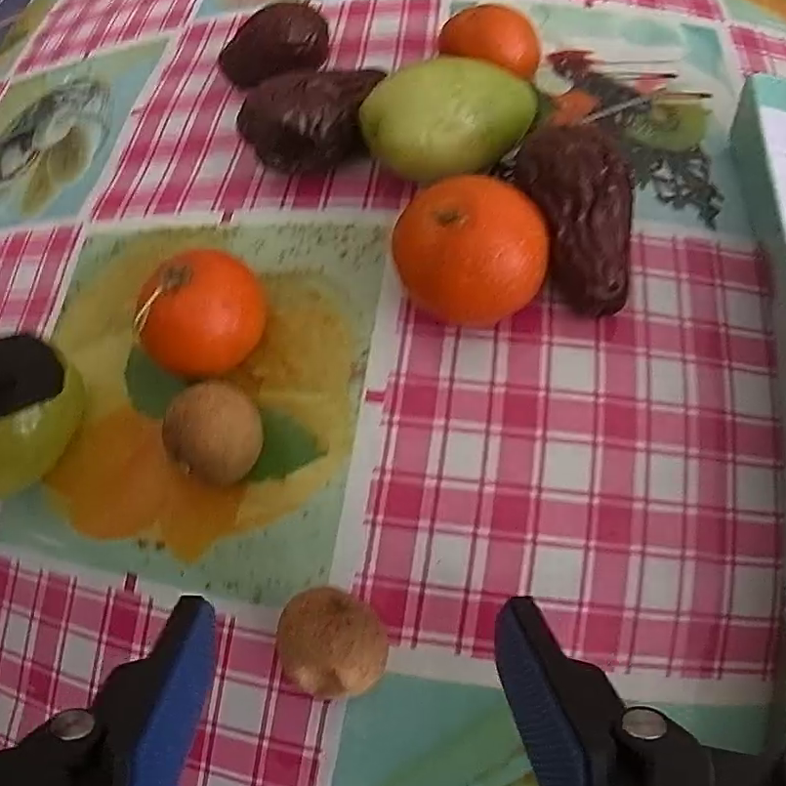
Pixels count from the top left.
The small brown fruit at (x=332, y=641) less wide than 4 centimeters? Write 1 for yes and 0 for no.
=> 1
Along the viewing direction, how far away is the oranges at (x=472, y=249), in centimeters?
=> 12.4
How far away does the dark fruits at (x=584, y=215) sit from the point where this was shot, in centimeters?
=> 12.8
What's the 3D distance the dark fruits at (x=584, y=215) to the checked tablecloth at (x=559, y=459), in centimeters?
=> 6.0
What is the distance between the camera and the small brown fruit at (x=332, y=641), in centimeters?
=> 11.6
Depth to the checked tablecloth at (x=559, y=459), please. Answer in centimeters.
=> 13.6
